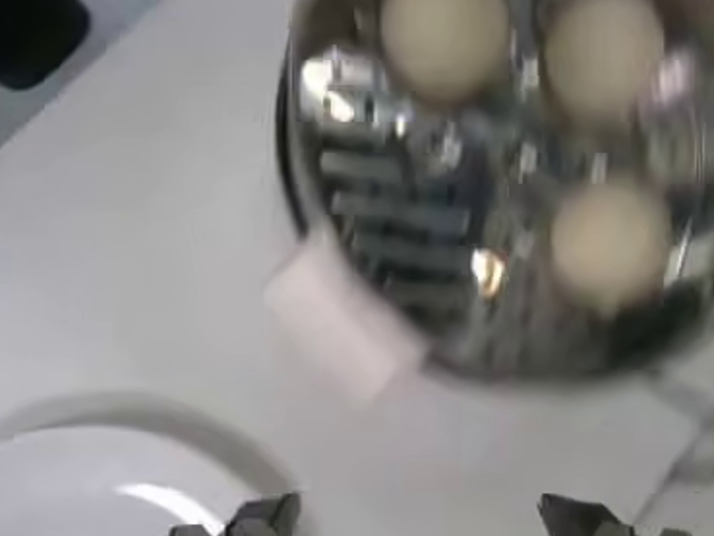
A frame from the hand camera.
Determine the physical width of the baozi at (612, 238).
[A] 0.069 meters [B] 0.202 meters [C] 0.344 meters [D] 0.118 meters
A
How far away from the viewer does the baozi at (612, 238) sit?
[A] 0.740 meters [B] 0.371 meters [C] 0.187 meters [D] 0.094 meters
B
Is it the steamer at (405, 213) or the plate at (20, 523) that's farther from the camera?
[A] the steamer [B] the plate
B
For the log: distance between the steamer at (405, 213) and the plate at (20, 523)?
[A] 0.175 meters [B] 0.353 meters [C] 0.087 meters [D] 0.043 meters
B
